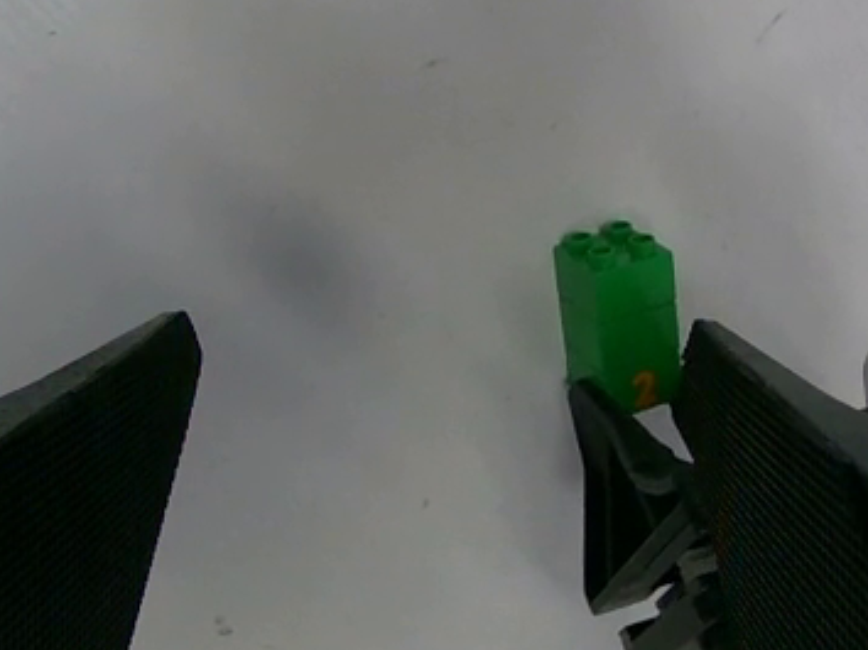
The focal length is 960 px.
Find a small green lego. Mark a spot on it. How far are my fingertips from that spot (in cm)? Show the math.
Where the fingertips would meet: pixel (436, 334), depth ≈ 14.9 cm
Small green lego: pixel (611, 273), depth ≈ 32.2 cm
Ahead = object depth - fingertip depth = 32.2 - 14.9 = 17.3 cm
Right of the fingertips ≈ 5.2 cm
Down from the fingertips ≈ 0.0 cm
Total distance = √(ahead² + right² + down²) = √(17.3² + 5.2² + 0.0²) = 18.1 cm
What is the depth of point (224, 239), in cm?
30.1
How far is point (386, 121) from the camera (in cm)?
31.0
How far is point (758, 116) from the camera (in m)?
0.364
